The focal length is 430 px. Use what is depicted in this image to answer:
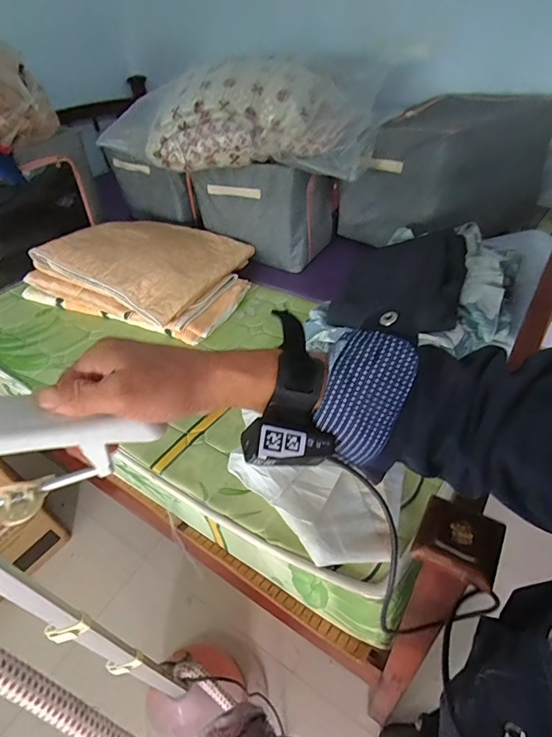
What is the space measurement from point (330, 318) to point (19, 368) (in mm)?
799

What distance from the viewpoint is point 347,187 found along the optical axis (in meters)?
1.190

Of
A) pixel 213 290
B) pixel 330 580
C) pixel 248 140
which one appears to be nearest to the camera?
pixel 330 580

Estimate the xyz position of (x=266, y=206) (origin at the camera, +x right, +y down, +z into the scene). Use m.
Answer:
(-0.026, -0.448, 1.190)

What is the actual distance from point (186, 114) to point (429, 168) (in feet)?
2.175

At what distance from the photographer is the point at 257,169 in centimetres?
116.4

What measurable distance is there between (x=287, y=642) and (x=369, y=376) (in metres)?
1.144

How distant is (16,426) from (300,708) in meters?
1.197

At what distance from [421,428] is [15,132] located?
1377 millimetres

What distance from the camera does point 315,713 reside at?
1.104m

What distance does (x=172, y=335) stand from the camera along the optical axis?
1.132m

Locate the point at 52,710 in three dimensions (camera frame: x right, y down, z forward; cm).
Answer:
(-20.5, 31.5, 39.6)

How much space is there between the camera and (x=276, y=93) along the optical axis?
1097 mm

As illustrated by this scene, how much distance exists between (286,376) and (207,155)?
3.248ft

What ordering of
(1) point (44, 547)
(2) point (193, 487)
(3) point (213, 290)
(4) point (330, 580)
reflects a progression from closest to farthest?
(4) point (330, 580), (2) point (193, 487), (3) point (213, 290), (1) point (44, 547)

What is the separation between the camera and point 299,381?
323mm

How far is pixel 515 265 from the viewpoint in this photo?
872mm

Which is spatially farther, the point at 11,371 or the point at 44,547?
the point at 44,547

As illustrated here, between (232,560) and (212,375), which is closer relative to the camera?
(212,375)

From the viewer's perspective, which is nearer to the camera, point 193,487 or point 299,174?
point 193,487

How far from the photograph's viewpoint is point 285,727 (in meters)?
1.084

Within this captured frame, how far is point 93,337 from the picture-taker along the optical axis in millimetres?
1212

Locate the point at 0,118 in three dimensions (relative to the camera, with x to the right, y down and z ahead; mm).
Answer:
(-732, -662, 1142)
